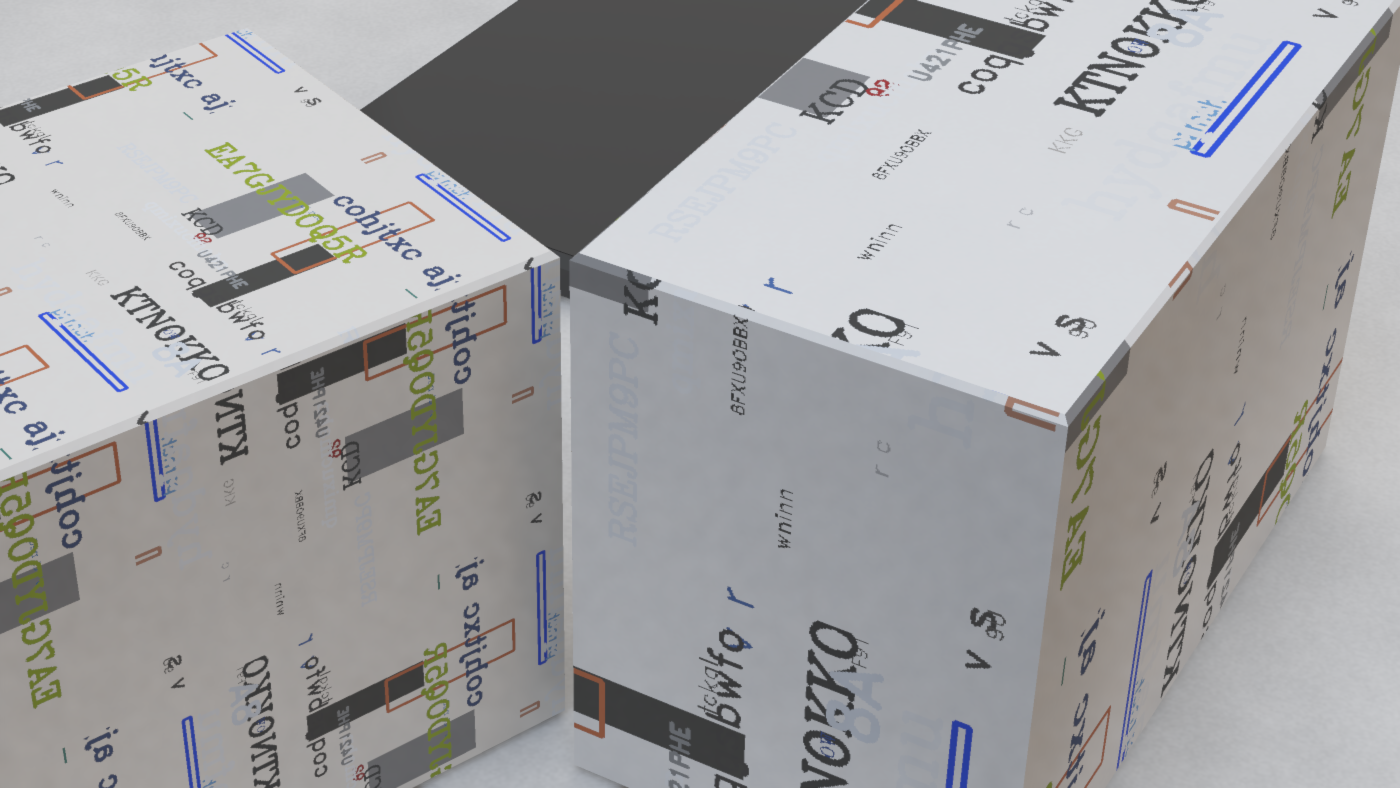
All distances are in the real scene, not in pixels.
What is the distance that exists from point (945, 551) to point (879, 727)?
30mm

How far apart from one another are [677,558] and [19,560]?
0.08m

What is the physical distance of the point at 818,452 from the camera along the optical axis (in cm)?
29.8

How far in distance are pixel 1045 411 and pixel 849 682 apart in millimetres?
50

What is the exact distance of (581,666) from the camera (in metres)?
0.34

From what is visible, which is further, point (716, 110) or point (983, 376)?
point (716, 110)

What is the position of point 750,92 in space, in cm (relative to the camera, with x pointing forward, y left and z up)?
(47.7, -0.9, 5.3)

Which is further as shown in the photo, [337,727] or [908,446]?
[337,727]

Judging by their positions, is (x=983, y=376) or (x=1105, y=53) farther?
(x=1105, y=53)

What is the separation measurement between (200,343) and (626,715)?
0.250 feet

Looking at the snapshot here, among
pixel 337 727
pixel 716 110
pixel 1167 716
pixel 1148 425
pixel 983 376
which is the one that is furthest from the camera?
pixel 716 110

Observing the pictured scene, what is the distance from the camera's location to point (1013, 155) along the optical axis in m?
0.32

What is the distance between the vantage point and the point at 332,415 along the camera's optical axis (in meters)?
0.30

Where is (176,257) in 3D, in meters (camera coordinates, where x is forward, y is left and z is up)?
(0.311, 0.061, 0.016)

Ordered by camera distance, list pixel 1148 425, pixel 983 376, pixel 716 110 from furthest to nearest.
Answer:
pixel 716 110, pixel 1148 425, pixel 983 376

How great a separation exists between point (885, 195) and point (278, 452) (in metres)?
0.08

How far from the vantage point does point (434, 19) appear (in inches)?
20.23

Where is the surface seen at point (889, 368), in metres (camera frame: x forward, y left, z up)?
(0.286, -0.020, 0.003)

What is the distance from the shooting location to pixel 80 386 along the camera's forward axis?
290mm

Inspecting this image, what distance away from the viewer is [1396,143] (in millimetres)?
483

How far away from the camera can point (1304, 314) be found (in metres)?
0.36

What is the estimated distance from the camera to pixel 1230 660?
1.206ft

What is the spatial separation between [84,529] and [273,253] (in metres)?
0.04
